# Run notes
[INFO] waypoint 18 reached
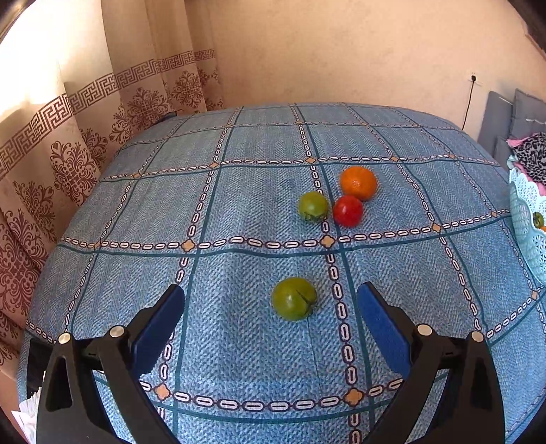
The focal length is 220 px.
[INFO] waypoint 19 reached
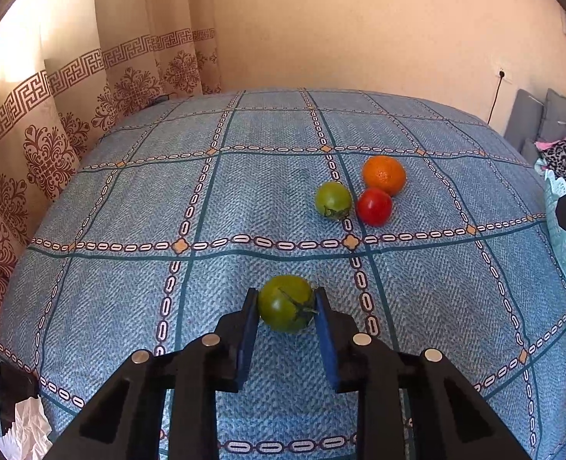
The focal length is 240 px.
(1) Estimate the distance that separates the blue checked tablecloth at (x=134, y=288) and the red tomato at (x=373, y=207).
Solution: 18.3 cm
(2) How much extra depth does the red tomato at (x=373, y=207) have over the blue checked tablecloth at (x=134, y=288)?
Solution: 2.7 cm
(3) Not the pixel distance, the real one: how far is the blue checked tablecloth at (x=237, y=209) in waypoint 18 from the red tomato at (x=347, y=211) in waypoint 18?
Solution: 10.6 cm
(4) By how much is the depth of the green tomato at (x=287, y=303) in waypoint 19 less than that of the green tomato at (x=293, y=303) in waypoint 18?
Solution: 2.4 cm
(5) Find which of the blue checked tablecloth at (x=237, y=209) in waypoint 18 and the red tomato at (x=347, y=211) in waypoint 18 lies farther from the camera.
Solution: the blue checked tablecloth
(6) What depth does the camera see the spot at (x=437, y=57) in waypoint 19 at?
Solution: 73.4 cm
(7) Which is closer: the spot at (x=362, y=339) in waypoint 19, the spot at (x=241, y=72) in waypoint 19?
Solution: the spot at (x=362, y=339) in waypoint 19
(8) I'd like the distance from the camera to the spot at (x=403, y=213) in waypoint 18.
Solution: 20.1 cm
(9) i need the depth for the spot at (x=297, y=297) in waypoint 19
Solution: 10.5 cm
